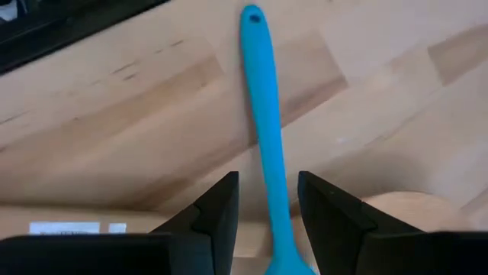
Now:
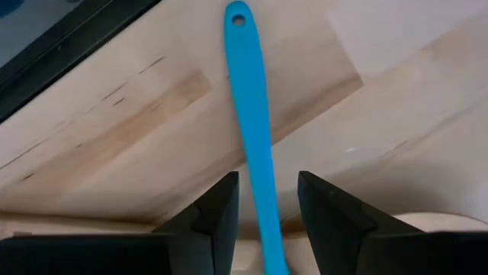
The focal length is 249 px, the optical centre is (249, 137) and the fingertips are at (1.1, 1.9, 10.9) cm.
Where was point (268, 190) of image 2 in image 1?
[278, 174]
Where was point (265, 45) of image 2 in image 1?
[273, 45]
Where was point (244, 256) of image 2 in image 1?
[251, 241]
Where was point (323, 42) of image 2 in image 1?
[317, 48]
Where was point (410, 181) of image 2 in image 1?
[385, 168]
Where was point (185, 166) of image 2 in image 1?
[193, 148]
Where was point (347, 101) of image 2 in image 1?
[335, 99]
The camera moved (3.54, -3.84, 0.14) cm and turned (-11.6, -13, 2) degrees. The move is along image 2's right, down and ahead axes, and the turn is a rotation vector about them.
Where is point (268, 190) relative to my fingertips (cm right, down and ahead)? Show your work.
Match in image 1: (278, 174)
Lens distortion: small
Without the rotation = (278, 174) rotated by (11.6, 13, -2) degrees = (338, 122)
Shift in x = 338 - 268 = 70 px
Pixels from centre = 338 - 249 = 89 px
Depth = (focal length · move right - pixels from centre · move ahead) / shift = (249 · 3.54 - 89 · 0.14) / 70 = (881.46 - 12.46) / 70 = 869 / 70 = 12.4 cm
Right of the camera = (x - centre x) · depth / focal length = (268 - 249) · 12.4 / 249 = 0.9 cm
Down from the camera = (y - centre y) · depth / focal length = (190 - 137) · 12.4 / 249 = 2.6 cm
From the fingertips = (right, down, depth) - fingertips = (0.9, 2.6, 12.4) - (1.1, 1.9, 10.9) = (-0.2, 0.7, 1.5) cm
Between the fingers? maybe
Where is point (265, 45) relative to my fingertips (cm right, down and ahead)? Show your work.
Match in image 1: (273, 45)
Lens distortion: small
Without the rotation = (273, 45) rotated by (11.6, 13, -2) degrees = (334, -27)
Shift in y = -27 - 45 = -72 px
Pixels from centre = -27 - 137 = -164 px
Depth = (focal length · move down - pixels from centre · move ahead) / shift = (249 · (-3.84) - (-164) · 0.14) / (-72) = (-956.16 - (-22.96)) / (-72) = -933.2 / (-72) = 13.0 cm
Right of the camera = (x - centre x) · depth / focal length = (265 - 249) · 13.0 / 249 = 0.8 cm
Down from the camera = (y - centre y) · depth / focal length = (45 - 137) · 13.0 / 249 = -4.8 cm
From the fingertips = (right, down, depth) - fingertips = (0.8, -4.8, 13.0) - (1.1, 1.9, 10.9) = (-0.3, -6.7, 2.1) cm
Between the fingers? no
